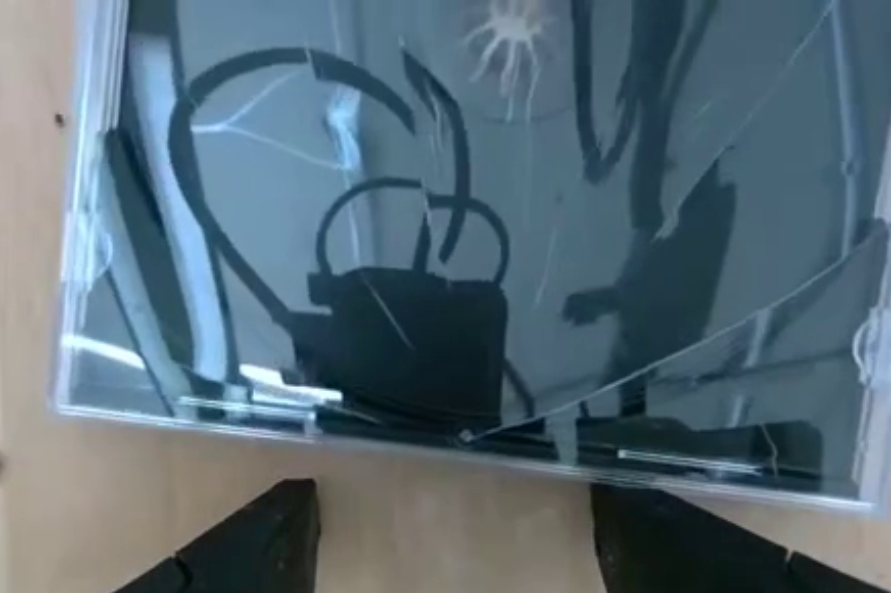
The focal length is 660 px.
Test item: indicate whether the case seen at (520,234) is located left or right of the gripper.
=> Relative to the end effector, the case seen at (520,234) falls on the right.
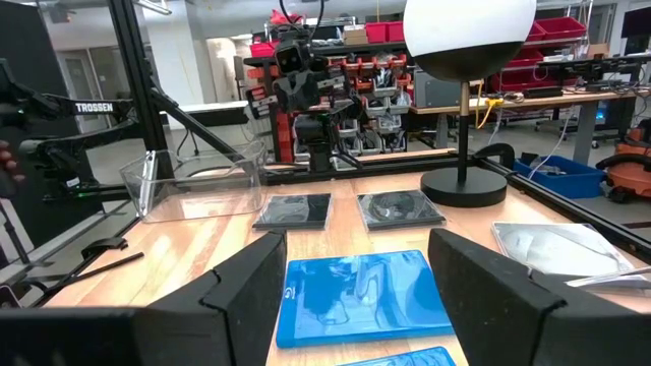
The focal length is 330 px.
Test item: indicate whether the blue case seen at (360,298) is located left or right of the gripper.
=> Relative to the end effector, the blue case seen at (360,298) falls on the right.
